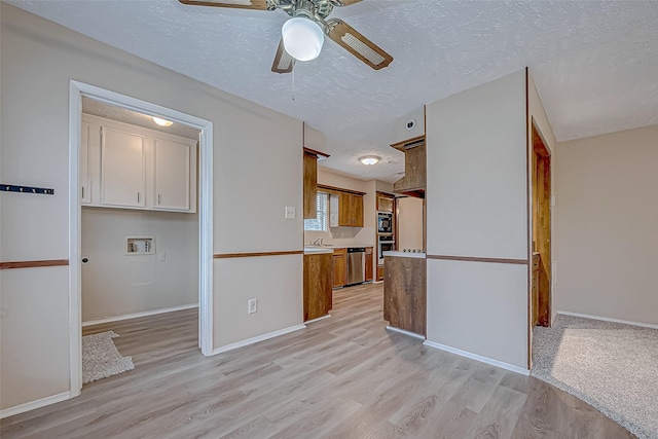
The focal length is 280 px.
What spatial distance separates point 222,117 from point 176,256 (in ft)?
8.16

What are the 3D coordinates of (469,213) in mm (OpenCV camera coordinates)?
(1324, -58, 2668)

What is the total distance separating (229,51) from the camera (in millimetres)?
2178

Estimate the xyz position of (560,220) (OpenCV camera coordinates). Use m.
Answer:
(3.39, 0.02, 4.14)

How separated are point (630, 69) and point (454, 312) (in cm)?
254

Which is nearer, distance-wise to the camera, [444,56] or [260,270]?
[444,56]

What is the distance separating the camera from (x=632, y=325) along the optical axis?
139 inches

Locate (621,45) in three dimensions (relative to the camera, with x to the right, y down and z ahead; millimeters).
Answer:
(2138, -1270, 2066)

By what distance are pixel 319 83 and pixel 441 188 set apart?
62.2 inches

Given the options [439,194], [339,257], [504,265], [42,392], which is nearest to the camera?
[42,392]

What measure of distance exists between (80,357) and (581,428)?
3.24 m

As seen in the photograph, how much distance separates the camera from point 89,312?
3.46 metres

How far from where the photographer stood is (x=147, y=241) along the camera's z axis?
403 cm

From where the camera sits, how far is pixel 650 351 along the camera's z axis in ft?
9.00

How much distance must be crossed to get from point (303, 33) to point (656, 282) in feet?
16.1

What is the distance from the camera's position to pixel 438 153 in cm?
291

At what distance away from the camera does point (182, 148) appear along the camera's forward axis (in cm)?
417

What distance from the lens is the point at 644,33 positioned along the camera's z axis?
6.37 ft

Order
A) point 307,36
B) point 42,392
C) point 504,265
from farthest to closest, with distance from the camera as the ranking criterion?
point 504,265, point 42,392, point 307,36

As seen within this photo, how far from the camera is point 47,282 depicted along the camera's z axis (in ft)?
6.10

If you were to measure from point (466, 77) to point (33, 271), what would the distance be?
3.55 meters

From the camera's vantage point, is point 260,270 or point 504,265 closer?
point 504,265

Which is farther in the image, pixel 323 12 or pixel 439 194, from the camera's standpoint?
pixel 439 194
